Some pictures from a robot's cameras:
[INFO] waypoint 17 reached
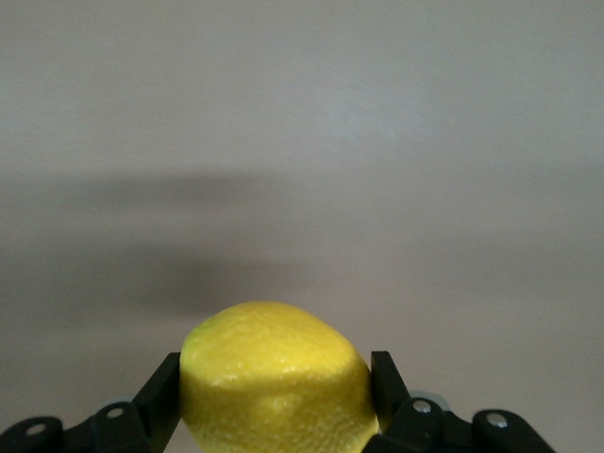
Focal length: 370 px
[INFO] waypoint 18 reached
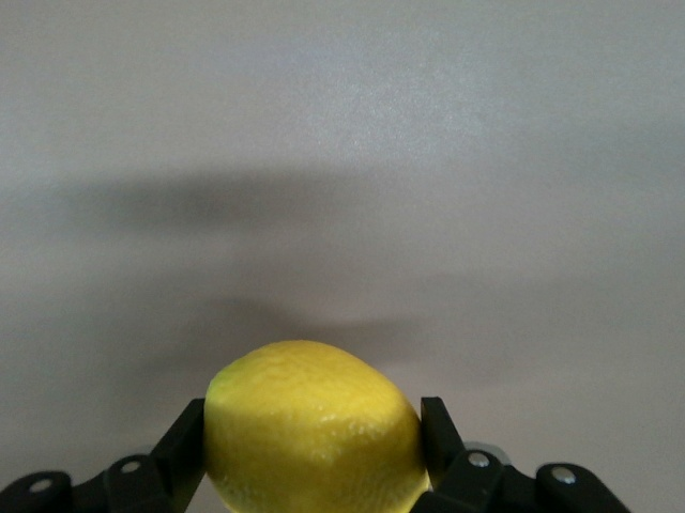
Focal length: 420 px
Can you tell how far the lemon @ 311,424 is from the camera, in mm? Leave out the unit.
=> 122
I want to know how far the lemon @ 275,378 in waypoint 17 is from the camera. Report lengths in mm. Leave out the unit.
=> 123
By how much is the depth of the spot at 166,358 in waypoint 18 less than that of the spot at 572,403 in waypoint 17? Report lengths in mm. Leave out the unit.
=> 165
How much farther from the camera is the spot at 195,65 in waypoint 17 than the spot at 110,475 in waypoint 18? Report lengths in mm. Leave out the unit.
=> 207
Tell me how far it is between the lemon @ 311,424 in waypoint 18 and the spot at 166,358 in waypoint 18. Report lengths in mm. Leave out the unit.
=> 137
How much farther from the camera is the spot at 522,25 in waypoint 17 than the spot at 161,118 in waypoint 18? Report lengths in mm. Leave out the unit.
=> 126
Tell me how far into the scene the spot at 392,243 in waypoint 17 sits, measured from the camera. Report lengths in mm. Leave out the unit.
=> 355
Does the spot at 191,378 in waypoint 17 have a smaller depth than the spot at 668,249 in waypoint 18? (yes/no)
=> Yes.
